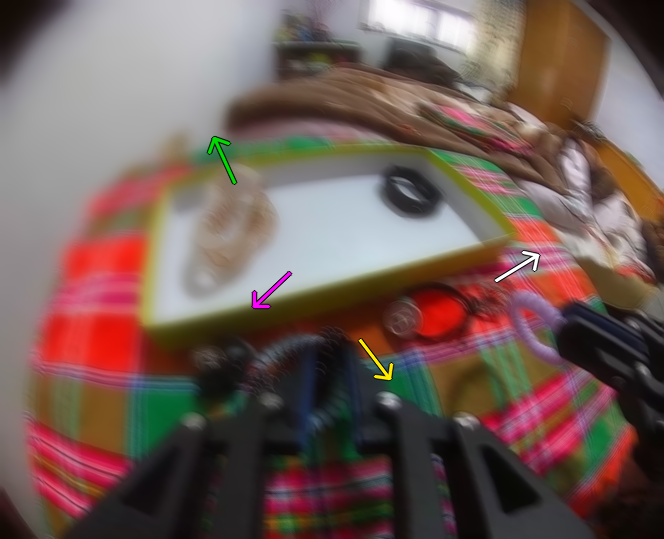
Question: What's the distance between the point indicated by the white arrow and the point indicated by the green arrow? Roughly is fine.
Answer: 1.51 m

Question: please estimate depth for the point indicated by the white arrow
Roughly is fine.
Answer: 0.20 m

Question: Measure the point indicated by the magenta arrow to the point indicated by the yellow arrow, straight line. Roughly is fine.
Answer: 0.08 m

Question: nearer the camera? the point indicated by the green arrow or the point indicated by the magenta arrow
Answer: the point indicated by the magenta arrow

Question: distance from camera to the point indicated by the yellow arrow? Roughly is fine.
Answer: 0.13 m

